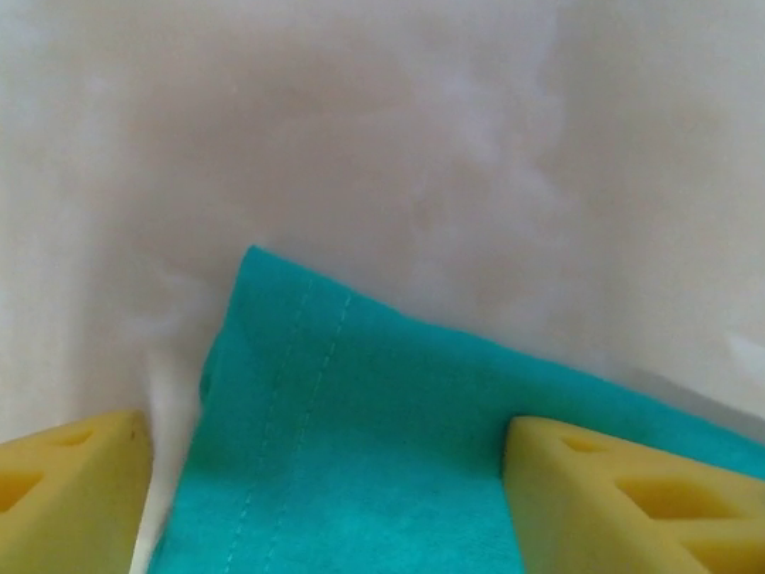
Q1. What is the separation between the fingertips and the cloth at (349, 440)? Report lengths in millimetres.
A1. roughly 4 mm

